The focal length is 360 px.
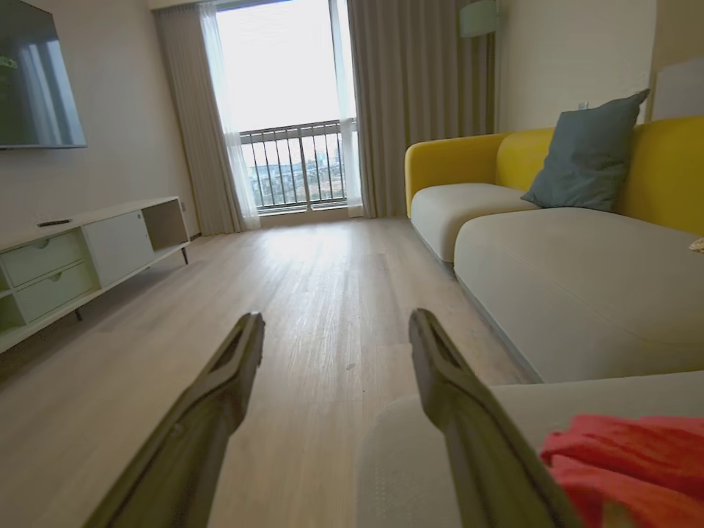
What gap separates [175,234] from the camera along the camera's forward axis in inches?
92.25

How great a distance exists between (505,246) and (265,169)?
2.792 m

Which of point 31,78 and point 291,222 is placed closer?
point 31,78

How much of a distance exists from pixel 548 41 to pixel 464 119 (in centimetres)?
98.0

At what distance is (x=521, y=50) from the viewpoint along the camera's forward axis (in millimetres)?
2575

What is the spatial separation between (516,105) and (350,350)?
7.979 feet

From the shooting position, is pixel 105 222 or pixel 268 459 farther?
pixel 105 222

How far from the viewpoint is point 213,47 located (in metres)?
2.984

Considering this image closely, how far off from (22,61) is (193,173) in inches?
66.69

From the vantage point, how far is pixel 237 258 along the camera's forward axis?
254.2cm

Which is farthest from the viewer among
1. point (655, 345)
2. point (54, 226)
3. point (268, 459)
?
point (54, 226)

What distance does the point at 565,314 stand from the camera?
75.8cm

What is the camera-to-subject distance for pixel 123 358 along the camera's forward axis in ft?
4.497

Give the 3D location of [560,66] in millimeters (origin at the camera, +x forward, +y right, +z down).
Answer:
(2141, 1216, -1152)

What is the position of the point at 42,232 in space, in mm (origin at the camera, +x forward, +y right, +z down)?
(1456, -1315, -135)

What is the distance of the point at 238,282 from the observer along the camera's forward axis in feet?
6.737

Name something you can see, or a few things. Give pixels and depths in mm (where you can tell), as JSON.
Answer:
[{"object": "clothing", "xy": [672, 469]}, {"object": "balcony window", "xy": [290, 109]}, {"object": "low TV console", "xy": [34, 271], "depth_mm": 1342}]

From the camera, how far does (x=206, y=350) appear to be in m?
1.361
